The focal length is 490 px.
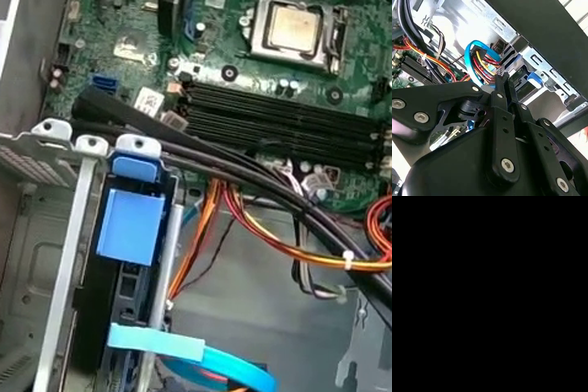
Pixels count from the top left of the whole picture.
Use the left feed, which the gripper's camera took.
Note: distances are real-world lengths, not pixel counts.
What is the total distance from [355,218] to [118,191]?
20.8cm

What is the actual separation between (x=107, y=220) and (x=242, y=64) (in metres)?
0.20

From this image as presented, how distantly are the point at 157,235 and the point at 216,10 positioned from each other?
0.716 feet

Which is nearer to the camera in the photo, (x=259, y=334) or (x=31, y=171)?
(x=31, y=171)

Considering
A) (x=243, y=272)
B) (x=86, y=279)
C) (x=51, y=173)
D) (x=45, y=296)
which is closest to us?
(x=86, y=279)

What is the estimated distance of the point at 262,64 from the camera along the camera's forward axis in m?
0.35

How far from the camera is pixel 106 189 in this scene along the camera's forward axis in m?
0.19

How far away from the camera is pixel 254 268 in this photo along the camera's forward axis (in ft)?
1.14

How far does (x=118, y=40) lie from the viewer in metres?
0.34

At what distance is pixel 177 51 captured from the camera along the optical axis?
13.45 inches

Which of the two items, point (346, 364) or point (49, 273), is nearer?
point (346, 364)

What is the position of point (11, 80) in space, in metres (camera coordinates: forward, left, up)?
(0.247, 0.096, 0.060)

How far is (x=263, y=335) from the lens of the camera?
34.0 cm

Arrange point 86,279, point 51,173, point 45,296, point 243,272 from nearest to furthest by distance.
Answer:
1. point 86,279
2. point 51,173
3. point 45,296
4. point 243,272

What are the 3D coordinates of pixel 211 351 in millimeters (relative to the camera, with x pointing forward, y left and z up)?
(174, -6, -56)

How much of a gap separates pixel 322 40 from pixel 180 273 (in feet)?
0.64

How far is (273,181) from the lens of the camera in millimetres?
273

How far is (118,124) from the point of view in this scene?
10.50 inches

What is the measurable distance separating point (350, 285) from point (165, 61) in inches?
7.67

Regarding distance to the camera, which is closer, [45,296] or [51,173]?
[51,173]

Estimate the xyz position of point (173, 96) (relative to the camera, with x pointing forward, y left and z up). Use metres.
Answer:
(0.330, 0.015, 0.067)

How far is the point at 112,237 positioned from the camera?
7.16 inches

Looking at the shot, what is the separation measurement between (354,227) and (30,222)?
22.2cm
